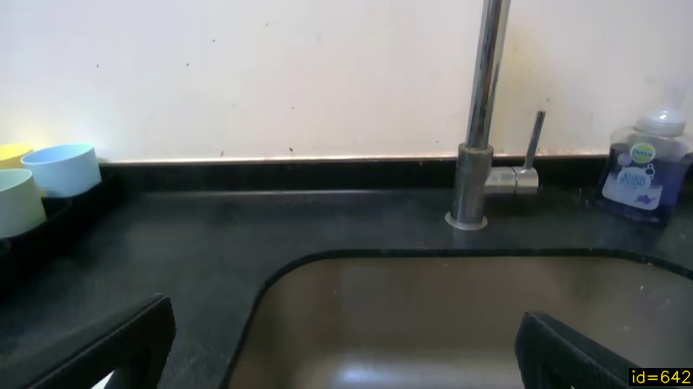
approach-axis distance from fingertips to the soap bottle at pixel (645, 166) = 291 mm
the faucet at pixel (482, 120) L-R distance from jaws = right 132 mm
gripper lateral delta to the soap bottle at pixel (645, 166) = right 322 mm
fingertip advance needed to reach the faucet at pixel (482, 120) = 281 mm
